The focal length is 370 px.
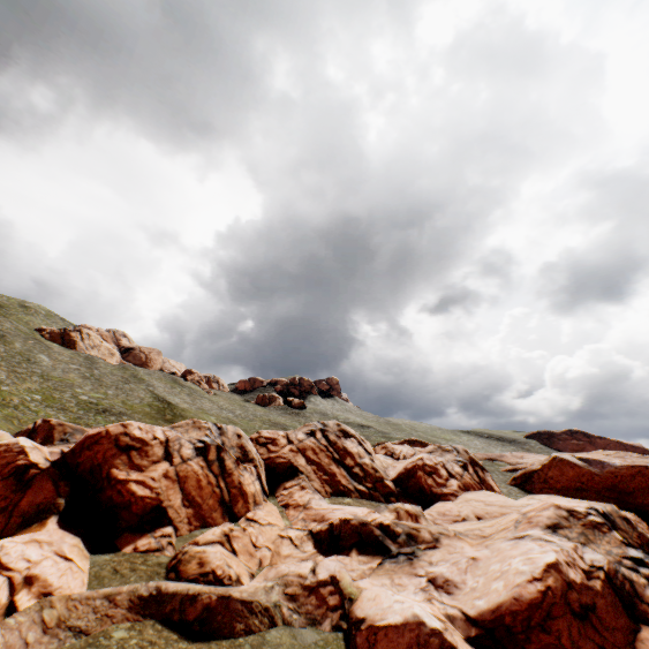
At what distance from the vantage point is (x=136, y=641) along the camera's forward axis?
47.0ft

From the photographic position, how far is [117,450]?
24.4 m

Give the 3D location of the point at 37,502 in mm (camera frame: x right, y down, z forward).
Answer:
(-16617, 10333, 20549)

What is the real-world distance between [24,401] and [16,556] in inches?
1364

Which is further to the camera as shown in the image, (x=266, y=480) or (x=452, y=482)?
(x=452, y=482)

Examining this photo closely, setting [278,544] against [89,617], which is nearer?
[89,617]

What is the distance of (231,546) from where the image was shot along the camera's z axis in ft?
69.9

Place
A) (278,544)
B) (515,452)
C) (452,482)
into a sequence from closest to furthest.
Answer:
(278,544), (452,482), (515,452)

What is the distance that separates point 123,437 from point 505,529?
2574 cm

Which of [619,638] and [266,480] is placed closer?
[619,638]

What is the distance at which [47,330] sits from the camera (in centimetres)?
7695

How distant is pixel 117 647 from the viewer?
13919mm

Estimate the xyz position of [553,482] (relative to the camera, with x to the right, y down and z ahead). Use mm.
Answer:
(29914, 20871, 48764)

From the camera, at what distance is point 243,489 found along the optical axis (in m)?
28.7

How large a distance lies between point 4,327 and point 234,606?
76.2m

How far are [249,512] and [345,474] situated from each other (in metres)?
12.9

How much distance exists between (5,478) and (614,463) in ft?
199

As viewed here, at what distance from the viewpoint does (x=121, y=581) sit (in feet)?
58.5

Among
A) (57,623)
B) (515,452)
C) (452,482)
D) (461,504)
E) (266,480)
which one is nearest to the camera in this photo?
(57,623)

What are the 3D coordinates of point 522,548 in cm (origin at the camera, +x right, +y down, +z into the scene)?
(994, 1133, 1862)

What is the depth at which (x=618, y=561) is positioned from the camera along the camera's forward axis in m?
18.3

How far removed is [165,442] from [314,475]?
1592 centimetres

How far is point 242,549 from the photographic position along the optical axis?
2153cm
